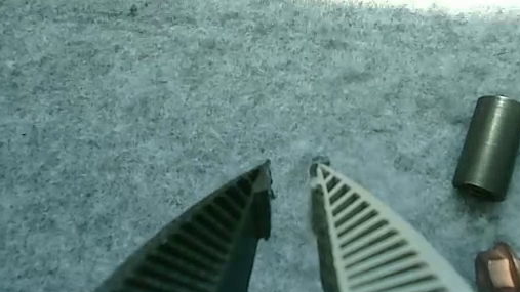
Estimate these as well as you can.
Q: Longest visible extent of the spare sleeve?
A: About 3.7 cm
